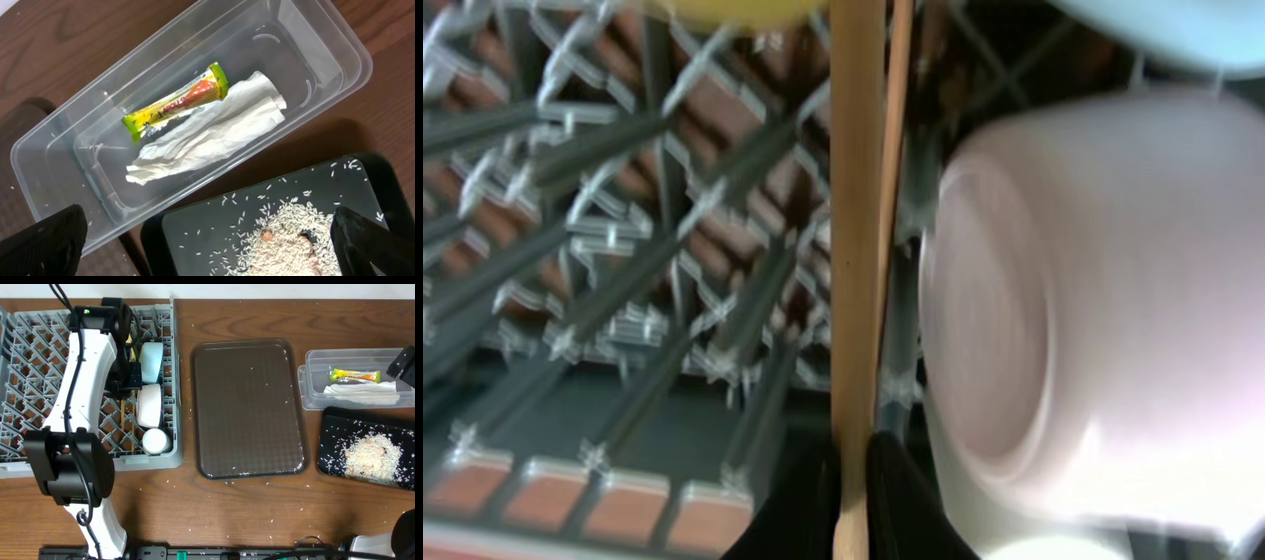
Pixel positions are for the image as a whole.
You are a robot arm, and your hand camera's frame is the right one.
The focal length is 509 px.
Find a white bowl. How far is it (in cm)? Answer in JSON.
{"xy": [1122, 296], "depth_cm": 9.3}
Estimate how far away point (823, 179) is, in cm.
20.7
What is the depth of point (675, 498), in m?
0.23
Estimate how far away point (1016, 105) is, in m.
0.18
